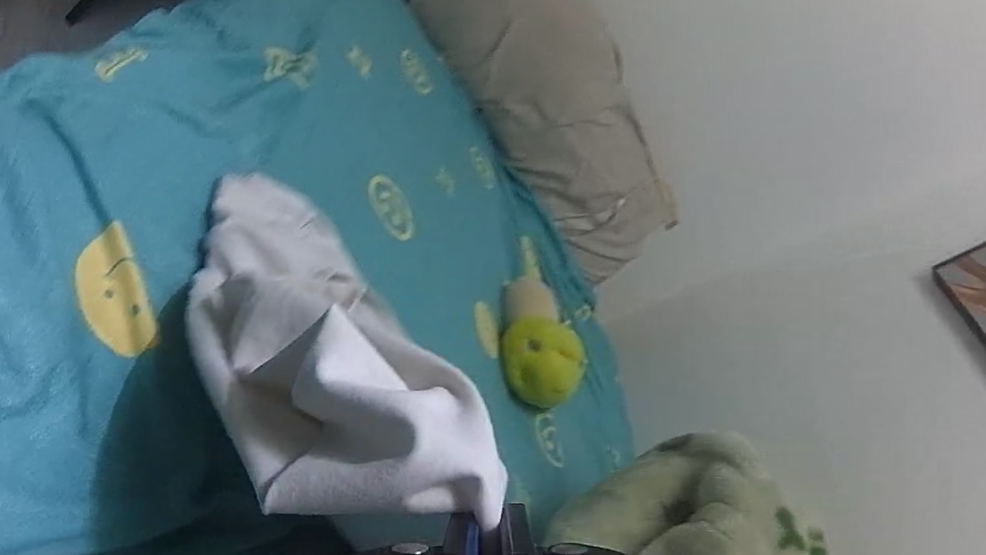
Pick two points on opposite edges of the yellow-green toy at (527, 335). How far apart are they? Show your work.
Real size ≈ 16.6 cm
Edges: (504, 297), (566, 399)
Size in the image = √((566 − 504)² + (399 − 297)²) = 119 px
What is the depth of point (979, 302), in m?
1.084
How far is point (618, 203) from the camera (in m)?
1.257
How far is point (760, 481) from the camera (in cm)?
59.6
